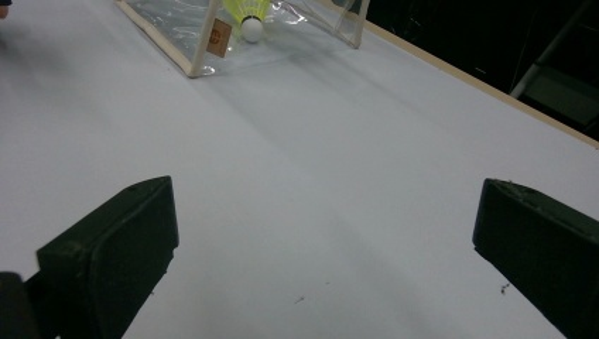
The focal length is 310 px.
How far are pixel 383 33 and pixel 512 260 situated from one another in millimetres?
563

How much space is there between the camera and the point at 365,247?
0.197 metres

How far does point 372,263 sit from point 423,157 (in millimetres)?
129

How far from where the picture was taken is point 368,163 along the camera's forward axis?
25.7cm

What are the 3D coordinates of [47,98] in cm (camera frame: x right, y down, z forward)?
(-20.0, -5.6, 24.2)

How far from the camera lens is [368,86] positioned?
353 mm

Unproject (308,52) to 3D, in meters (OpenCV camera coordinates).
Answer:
(0.012, -0.148, 0.390)

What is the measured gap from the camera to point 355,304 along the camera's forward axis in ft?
0.556

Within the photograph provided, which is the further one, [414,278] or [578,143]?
[578,143]

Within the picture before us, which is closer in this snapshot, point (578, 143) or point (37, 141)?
point (37, 141)

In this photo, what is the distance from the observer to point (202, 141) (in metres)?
0.239

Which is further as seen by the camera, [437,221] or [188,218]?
[437,221]

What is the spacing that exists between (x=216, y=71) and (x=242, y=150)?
0.123 meters

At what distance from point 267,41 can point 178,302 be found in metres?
0.330

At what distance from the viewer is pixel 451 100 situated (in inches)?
14.37

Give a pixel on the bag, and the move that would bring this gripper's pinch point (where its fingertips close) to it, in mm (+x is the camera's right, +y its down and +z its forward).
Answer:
(205, 36), offset (-95, -130, 171)

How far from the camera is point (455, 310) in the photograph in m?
0.178

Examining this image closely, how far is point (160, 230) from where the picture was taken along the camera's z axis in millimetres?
76
